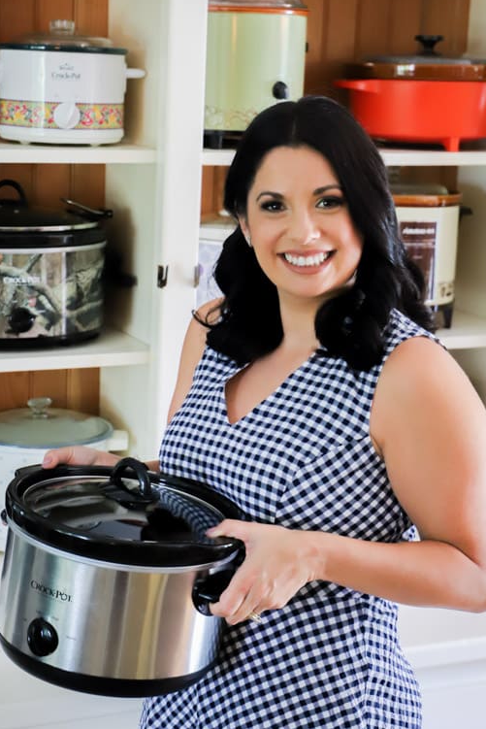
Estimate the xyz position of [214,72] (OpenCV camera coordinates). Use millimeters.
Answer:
(-42, -441, 1784)

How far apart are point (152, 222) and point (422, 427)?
738 millimetres

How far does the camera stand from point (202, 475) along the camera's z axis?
4.18ft

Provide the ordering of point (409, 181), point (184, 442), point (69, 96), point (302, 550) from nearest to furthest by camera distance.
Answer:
1. point (302, 550)
2. point (184, 442)
3. point (69, 96)
4. point (409, 181)

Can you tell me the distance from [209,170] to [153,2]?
1.29 ft

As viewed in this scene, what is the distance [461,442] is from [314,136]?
334 mm

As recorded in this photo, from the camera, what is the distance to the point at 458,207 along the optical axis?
2.00 meters

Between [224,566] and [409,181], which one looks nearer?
[224,566]

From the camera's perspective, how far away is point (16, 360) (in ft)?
5.59

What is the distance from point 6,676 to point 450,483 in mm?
754

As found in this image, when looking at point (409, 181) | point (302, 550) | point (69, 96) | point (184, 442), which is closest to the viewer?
point (302, 550)

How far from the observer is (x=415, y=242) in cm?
195

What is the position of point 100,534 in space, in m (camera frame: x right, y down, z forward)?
(-0.13, 0.16, 1.10)

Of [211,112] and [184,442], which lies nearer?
[184,442]

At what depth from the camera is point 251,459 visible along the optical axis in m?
1.23

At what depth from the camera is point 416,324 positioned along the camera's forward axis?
1277 millimetres

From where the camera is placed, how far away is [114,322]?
6.31 feet

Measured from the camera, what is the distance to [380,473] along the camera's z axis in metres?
1.20

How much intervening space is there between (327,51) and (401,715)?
1218 mm

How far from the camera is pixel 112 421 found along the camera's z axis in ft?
6.49

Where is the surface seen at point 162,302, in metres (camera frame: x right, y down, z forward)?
(-0.12, -0.09, 1.74)

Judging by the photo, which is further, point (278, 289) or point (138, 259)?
point (138, 259)

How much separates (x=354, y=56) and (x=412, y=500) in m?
1.15
